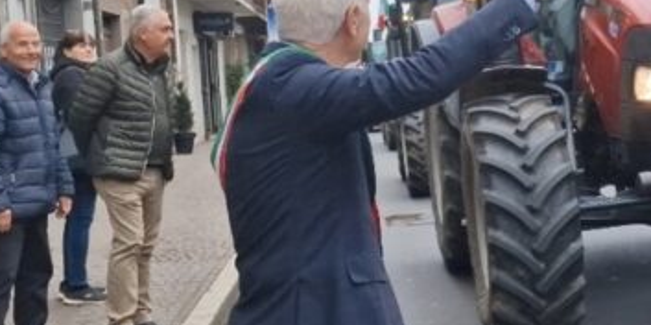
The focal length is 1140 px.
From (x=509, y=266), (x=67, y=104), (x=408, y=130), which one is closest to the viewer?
(x=509, y=266)

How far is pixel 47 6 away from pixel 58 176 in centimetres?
987

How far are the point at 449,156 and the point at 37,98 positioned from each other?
2574 millimetres

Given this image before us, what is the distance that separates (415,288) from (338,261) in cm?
540

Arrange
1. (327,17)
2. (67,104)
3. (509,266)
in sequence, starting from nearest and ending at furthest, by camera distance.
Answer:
(327,17) < (509,266) < (67,104)

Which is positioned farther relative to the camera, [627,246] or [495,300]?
[627,246]

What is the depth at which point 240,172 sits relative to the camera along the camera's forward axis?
248 cm

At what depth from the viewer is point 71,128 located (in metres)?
6.02

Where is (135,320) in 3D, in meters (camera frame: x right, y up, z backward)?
(-0.99, -0.83, -6.21)

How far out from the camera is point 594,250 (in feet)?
27.7

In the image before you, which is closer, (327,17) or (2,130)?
(327,17)

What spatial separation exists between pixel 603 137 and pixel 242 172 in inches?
164

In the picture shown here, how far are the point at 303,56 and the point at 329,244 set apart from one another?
40 centimetres

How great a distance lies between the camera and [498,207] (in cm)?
526

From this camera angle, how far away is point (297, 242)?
2.43 meters

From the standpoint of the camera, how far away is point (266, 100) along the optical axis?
7.91 ft

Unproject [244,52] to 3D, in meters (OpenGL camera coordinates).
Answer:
(-2.99, 4.09, -43.11)

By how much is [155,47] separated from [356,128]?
3.74 m

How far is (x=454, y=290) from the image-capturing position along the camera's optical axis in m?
7.58

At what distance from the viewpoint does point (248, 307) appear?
2505mm

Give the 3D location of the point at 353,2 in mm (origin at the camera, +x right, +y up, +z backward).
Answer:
(59, 339, -2431)

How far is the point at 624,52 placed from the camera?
5.57 meters
